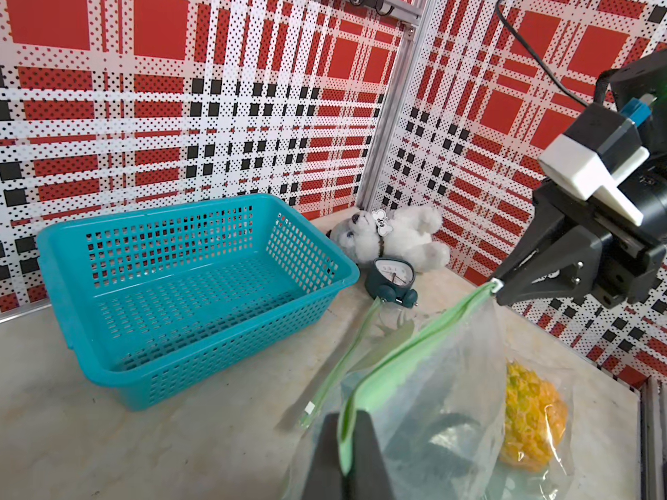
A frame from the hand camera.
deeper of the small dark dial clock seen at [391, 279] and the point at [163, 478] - The small dark dial clock seen at [391, 279]
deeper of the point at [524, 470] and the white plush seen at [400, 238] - The white plush seen at [400, 238]
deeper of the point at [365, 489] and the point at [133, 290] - The point at [133, 290]
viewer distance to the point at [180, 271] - 59 cm
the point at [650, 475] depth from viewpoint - 50 cm
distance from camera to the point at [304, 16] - 58 cm
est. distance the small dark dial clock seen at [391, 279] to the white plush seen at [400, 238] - 9 cm
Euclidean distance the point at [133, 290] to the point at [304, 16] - 50 cm
